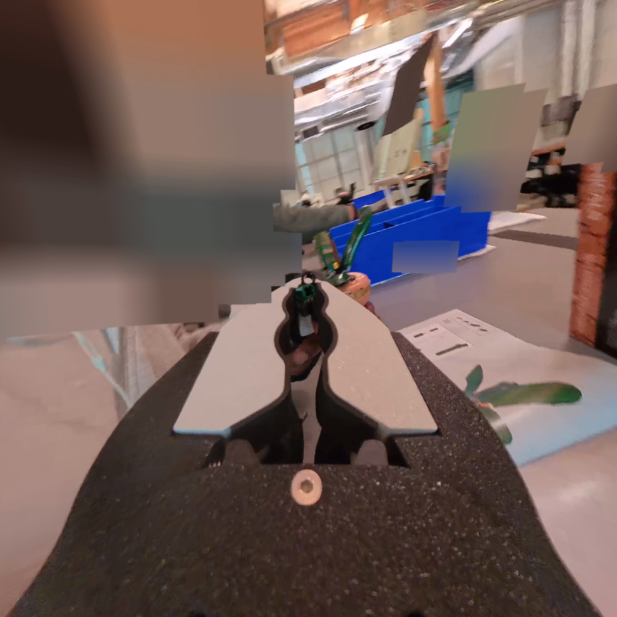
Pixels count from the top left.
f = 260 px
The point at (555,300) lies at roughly 0.308m from the camera.
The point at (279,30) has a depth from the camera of 3.578m.
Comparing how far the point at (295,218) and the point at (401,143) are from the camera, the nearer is the point at (295,218).
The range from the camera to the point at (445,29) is 4.111m.
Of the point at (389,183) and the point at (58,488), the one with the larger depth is the point at (389,183).
